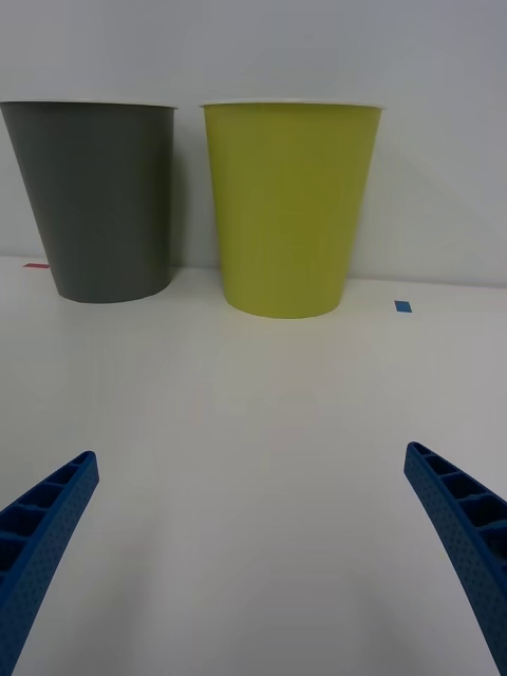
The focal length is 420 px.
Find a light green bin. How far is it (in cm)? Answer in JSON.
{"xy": [286, 206], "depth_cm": 43.0}
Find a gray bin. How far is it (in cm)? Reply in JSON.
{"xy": [105, 201], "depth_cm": 47.0}
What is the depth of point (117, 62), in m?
0.55
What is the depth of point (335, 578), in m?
0.21
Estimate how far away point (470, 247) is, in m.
0.60
